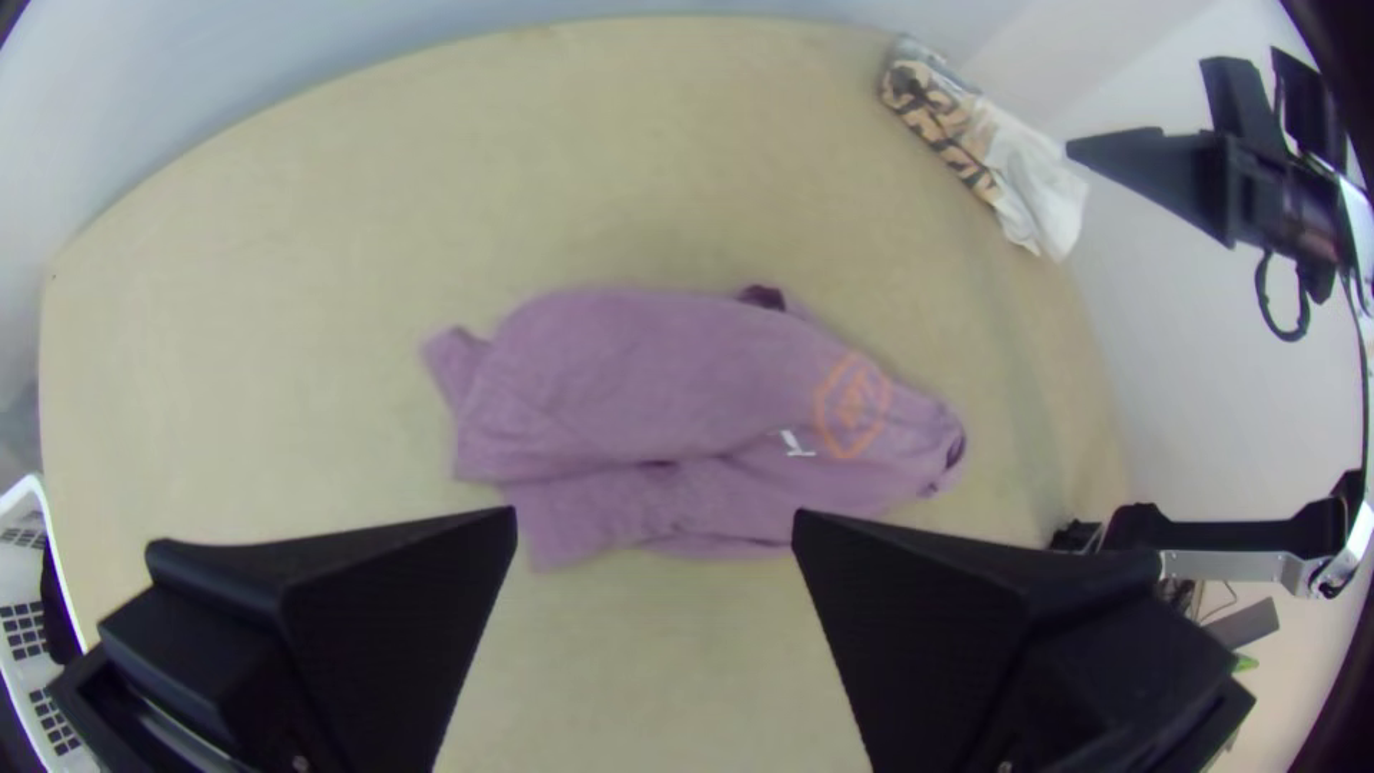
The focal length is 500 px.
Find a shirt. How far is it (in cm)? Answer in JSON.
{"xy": [644, 374], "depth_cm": 27.1}
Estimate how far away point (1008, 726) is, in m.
0.039
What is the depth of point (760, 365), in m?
0.279
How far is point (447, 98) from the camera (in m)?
0.318
